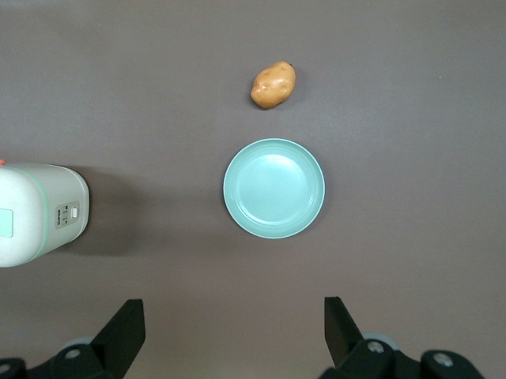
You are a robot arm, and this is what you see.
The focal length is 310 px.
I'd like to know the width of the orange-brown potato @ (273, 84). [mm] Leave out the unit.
93
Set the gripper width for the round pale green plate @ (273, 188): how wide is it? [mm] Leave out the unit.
201
